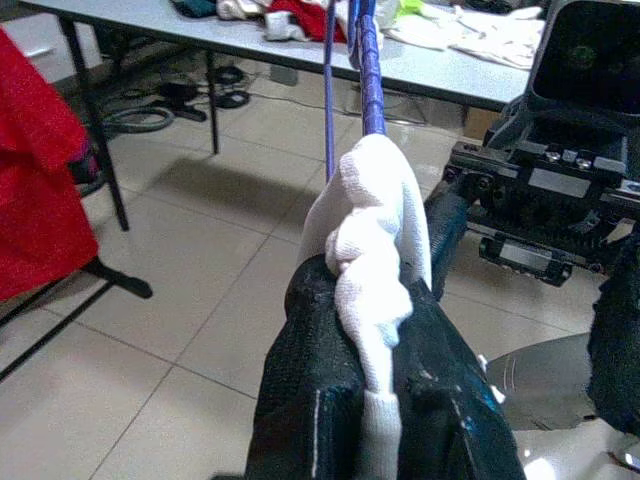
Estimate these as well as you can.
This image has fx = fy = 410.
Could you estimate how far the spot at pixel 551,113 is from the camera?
It's 15.9cm away.
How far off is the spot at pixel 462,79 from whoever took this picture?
75.2cm.
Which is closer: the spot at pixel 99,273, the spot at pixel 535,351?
The spot at pixel 535,351, it seems.
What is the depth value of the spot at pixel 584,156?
14.3cm from the camera.
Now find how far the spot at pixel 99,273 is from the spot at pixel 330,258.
Roughly 125.6cm.
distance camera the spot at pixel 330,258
It's roughly 7.3cm from the lens.
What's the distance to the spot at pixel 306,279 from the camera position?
Close to 7.4cm.
